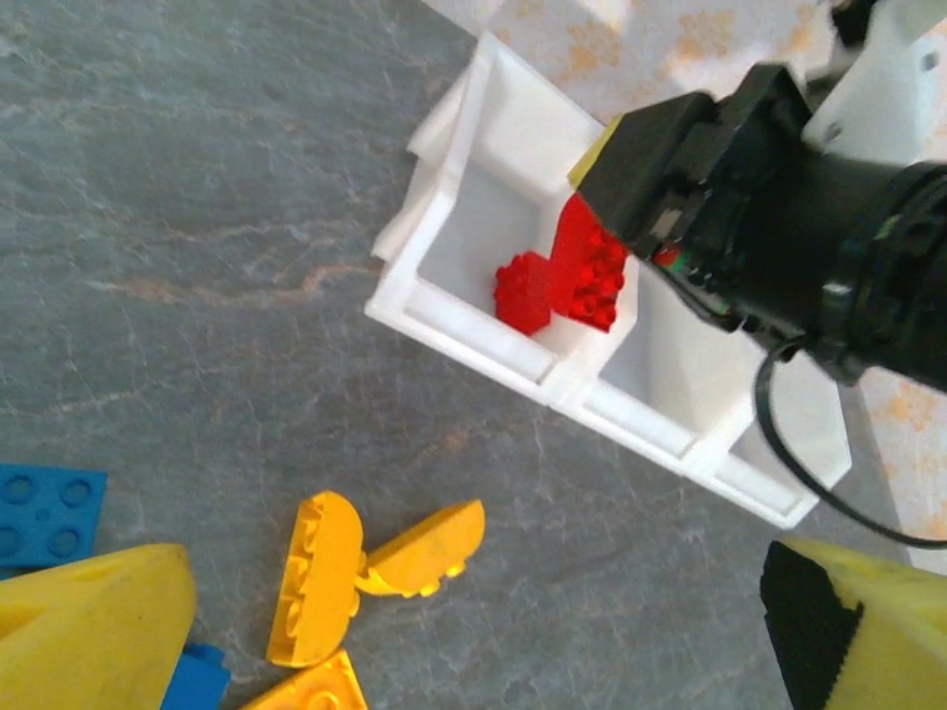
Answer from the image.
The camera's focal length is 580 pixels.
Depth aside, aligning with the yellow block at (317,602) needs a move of 58 mm left and 106 mm down.
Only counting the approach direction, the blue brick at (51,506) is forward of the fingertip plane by 78 mm.
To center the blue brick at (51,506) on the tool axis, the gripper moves 139 mm left and 55 mm down.
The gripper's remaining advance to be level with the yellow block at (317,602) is 86 mm.
